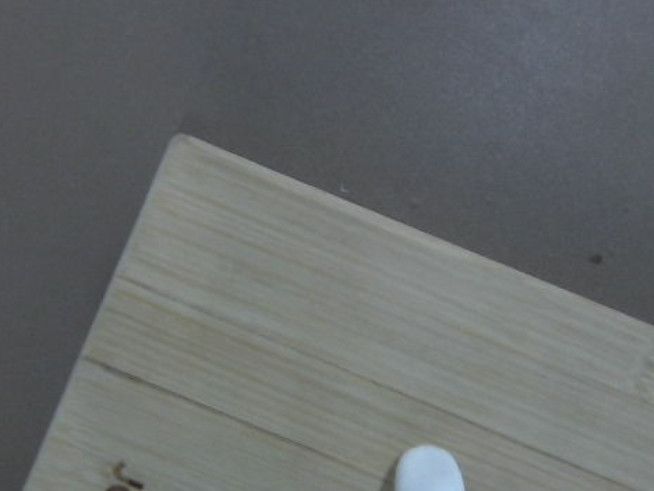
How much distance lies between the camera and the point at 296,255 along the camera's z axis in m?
0.169

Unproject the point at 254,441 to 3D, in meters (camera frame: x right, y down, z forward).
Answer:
(-0.019, 0.051, 0.165)

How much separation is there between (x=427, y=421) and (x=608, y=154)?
0.307 ft

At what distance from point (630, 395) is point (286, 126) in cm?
11.9

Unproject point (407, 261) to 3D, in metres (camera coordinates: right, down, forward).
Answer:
(0.021, 0.004, 0.169)

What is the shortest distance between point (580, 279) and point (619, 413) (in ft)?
0.128

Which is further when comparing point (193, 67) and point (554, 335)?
point (193, 67)

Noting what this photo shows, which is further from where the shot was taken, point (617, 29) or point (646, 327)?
point (617, 29)

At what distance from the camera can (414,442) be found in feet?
0.542

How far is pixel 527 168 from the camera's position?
187 mm

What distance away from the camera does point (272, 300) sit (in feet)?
0.550

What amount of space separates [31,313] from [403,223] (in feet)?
0.357

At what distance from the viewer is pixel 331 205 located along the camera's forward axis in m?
0.170

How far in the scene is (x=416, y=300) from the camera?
0.168m

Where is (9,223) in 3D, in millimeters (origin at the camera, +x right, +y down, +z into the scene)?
(-90, -6, 185)

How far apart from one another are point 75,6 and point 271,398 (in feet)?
0.409

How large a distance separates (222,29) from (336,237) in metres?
0.071

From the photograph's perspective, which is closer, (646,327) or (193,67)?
(646,327)

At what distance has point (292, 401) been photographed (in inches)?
6.53

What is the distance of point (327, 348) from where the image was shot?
0.167 metres

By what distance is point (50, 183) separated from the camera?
0.611ft
